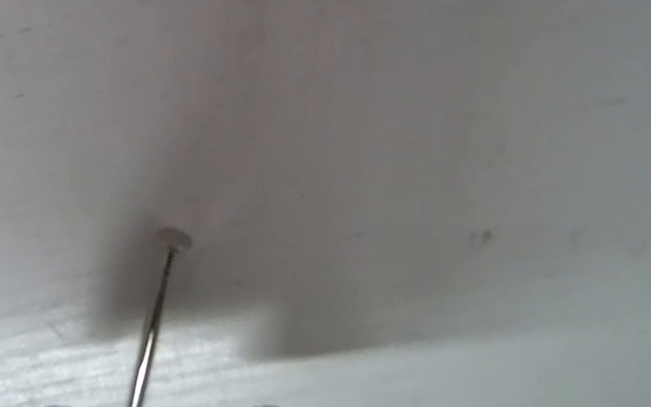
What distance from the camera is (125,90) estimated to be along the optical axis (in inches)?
3.56

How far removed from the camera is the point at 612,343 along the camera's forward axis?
13.0cm

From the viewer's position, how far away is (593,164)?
4.58 inches

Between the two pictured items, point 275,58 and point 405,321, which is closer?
point 275,58

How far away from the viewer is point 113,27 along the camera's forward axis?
0.086 meters

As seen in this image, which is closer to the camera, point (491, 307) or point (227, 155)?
point (227, 155)

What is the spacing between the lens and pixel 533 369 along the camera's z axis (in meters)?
0.129

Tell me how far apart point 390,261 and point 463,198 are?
17 millimetres

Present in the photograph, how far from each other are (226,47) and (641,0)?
2.77 inches

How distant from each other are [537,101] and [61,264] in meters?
0.094

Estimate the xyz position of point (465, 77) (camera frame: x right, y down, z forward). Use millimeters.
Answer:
(23, -22, 105)

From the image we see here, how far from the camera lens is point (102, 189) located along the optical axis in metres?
0.096

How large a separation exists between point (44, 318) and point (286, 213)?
0.054 m

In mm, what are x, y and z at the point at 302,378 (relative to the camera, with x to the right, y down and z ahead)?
(-6, 34, 119)

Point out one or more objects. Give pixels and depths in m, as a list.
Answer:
- single nail (145, 364): 0.110 m

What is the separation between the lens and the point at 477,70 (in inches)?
4.15

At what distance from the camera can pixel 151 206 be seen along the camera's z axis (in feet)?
0.326
